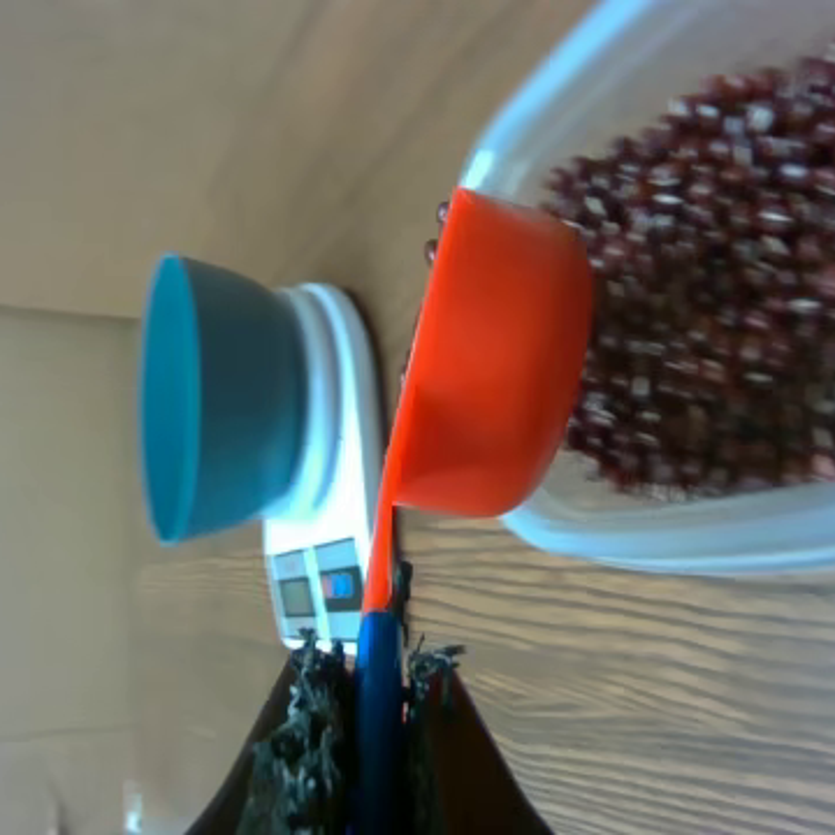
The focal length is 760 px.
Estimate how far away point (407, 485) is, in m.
0.13
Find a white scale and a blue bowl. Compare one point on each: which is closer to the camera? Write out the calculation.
White scale: at (321, 518), depth ≈ 42.8 cm
Blue bowl: at (223, 349), depth ≈ 37.0 cm
Compare the depths: 37.0 < 42.8
Closer to the camera: blue bowl
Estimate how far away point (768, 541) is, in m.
0.13
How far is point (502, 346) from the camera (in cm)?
12.3
